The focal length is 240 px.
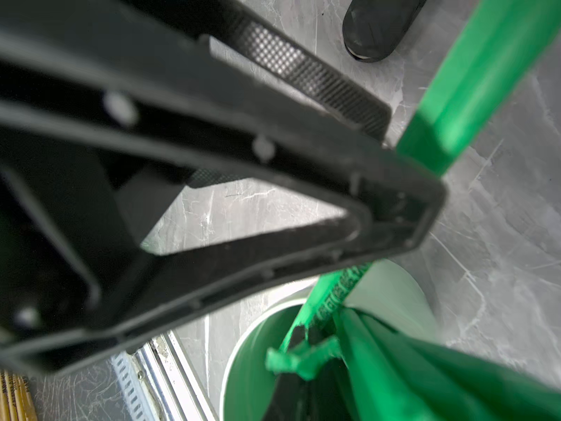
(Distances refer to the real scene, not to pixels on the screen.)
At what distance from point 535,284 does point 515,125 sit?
0.410 feet

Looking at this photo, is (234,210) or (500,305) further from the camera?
(234,210)

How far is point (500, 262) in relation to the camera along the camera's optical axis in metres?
0.18

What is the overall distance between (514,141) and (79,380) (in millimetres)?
654

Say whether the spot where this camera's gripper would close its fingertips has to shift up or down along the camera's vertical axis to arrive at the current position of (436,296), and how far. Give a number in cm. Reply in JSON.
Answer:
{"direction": "down", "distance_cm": 2.5}

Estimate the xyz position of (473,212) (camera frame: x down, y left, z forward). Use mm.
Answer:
(2, -171, 196)

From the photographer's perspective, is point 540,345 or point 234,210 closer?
point 540,345

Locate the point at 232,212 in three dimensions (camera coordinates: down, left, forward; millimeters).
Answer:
(1, 60, 314)

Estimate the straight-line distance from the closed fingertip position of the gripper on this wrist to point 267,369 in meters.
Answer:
0.08

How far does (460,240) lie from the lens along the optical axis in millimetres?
199

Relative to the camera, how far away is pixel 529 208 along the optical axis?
178mm

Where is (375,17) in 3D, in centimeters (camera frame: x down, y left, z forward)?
(-17.0, -9.0, 21.1)

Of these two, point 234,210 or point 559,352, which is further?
point 234,210

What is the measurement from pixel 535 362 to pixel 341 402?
0.23 m

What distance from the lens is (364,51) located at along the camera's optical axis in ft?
0.72

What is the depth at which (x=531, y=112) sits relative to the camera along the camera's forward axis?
0.18m

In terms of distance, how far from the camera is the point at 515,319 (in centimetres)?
17.9

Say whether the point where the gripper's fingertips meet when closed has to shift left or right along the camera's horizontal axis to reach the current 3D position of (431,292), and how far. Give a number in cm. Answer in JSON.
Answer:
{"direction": "right", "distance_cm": 13.0}

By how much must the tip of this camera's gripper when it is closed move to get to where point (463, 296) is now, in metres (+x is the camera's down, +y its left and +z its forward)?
(0.022, -0.152, 0.100)

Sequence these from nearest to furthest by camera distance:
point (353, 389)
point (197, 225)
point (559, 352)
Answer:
point (353, 389) → point (559, 352) → point (197, 225)

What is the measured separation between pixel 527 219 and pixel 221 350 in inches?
13.54

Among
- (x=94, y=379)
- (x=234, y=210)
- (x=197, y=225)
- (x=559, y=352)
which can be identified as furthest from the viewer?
(x=94, y=379)

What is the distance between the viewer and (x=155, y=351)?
357mm

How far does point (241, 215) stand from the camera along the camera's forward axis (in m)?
0.31

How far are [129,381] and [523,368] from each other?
0.47 m

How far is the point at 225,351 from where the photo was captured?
0.30 metres
